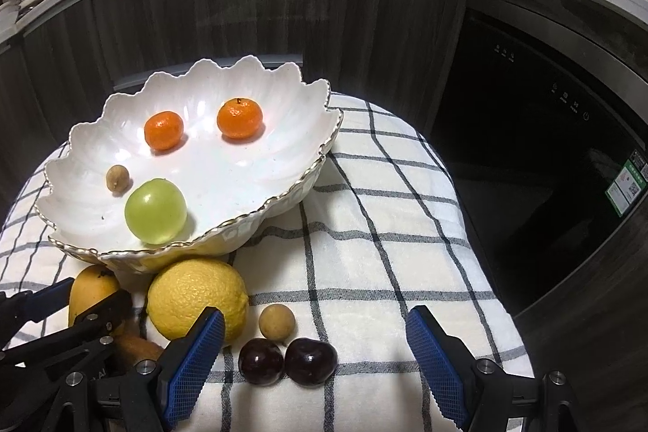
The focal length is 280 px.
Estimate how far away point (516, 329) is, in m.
0.169
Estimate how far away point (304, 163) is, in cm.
22.0
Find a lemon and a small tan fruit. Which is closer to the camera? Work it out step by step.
Lemon: at (198, 298), depth: about 13.0 cm
Small tan fruit: at (278, 321), depth: about 15.5 cm
Depths: 13.0 < 15.5
Closer: lemon
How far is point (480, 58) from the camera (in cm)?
46.2
